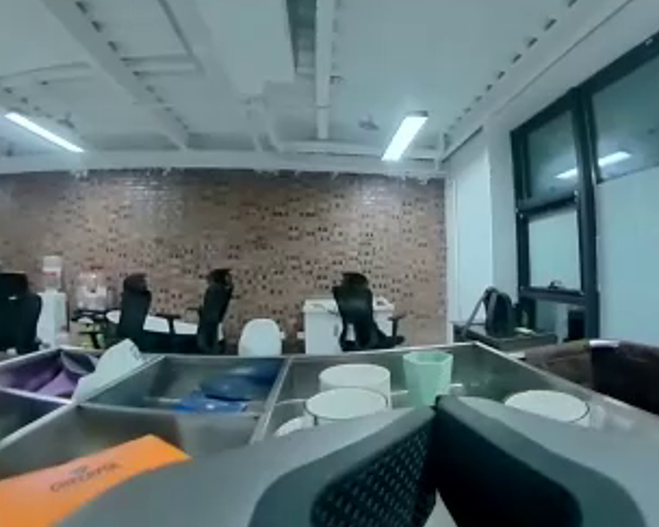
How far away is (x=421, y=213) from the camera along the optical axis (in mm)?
4369

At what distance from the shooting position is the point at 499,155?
3035 millimetres

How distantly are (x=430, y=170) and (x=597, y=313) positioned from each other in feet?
9.941

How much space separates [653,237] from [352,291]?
2.548m

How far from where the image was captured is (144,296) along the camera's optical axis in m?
3.037

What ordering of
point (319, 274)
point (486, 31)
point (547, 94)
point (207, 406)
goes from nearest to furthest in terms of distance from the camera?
point (207, 406)
point (486, 31)
point (547, 94)
point (319, 274)

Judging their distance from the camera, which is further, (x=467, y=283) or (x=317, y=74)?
(x=467, y=283)

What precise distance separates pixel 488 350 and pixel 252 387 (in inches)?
15.96

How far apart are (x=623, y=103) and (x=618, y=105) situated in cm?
4.3

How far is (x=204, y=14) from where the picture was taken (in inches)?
65.63

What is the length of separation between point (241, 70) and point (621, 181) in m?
2.896

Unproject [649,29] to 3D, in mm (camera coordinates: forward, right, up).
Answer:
(1137, 1901, 1543)

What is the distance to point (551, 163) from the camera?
2.510 metres

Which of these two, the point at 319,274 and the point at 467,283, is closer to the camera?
the point at 467,283

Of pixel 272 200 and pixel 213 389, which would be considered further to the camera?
pixel 272 200

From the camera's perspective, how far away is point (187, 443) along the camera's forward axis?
331 mm

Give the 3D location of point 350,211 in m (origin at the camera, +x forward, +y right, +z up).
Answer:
(4.329, 0.255, 0.682)

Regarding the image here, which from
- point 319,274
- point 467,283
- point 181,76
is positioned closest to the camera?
point 181,76

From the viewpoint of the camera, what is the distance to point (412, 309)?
4318 millimetres

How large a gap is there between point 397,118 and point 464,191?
3.946 feet

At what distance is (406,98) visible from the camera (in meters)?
3.126

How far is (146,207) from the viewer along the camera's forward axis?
427.7 cm

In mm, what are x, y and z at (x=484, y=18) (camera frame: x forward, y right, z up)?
(1809, 988, 1773)
